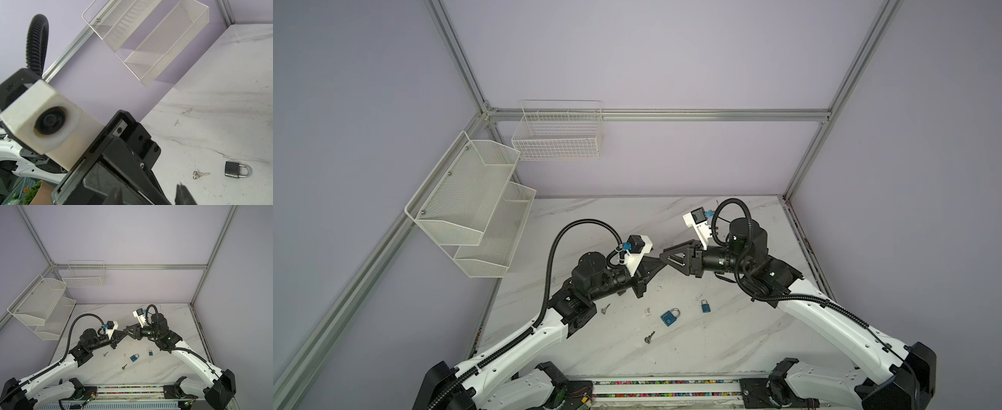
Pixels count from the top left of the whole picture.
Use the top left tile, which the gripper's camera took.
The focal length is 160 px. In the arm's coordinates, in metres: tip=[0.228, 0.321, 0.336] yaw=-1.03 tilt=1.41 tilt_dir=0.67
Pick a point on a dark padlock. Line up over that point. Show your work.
Dark padlock: pixel (236, 169)
Where the gripper would land: (162, 204)
Gap right in the image: about 0.023 m
Gap up in the image: about 0.145 m
Image right, in the arm's axes = (cos(yaw), sin(yaw)) = (cos(-1.03), sin(-1.03)) = (0.515, -0.857)
Image up, in the arm's axes = (-sin(yaw), cos(yaw)) = (0.857, 0.515)
Move = gap right * image right + gap up * image up = 0.023 * (0.515, -0.857) + 0.145 * (0.857, 0.515) = (0.136, 0.055) m
Goal = tip + move = (0.228, 0.321) + (0.136, 0.055) = (0.364, 0.376) m
Length of the move = sqrt(0.136^2 + 0.055^2) = 0.147 m
Lined up already (within 0.02 m)? 0.147 >= 0.02, so no
